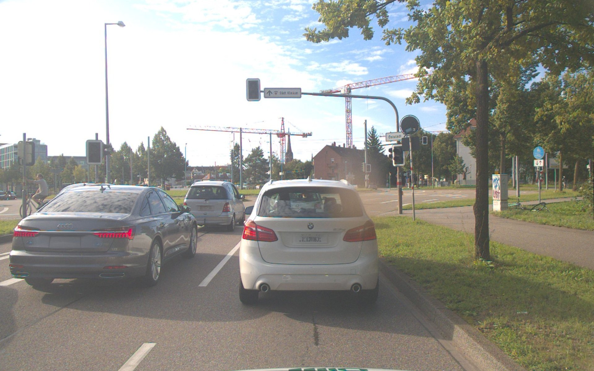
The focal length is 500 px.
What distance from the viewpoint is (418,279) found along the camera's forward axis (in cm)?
719

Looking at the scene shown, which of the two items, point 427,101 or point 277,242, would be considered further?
point 427,101

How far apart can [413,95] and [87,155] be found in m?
15.6

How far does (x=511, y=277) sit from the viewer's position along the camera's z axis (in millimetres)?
6977

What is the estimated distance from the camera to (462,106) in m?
31.7

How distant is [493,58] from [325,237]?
13.6ft

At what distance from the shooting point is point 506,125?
30163mm

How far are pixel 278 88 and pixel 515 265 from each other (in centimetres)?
1724

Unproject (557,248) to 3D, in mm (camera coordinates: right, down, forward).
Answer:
(5022, 1239, 9808)

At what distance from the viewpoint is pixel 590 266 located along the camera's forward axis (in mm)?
7872

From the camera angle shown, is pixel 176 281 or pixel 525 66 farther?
pixel 525 66

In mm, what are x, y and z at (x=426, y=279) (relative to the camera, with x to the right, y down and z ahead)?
(1751, 1300, 7015)

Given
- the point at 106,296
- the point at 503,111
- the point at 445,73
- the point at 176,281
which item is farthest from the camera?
the point at 503,111

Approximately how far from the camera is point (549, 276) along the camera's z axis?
7102 mm

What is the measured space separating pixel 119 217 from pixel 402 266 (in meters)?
4.42

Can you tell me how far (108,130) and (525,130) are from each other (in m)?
23.7

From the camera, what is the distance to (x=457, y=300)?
229 inches

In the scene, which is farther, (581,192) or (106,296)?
(581,192)

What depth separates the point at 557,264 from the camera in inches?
312

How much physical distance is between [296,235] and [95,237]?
2.70 meters

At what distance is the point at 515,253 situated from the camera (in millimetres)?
8526

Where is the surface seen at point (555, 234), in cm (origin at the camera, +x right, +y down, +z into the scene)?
(611, 120, 1203)

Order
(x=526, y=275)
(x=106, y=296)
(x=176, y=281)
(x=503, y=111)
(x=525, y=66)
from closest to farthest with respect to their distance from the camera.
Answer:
(x=106, y=296), (x=526, y=275), (x=176, y=281), (x=525, y=66), (x=503, y=111)
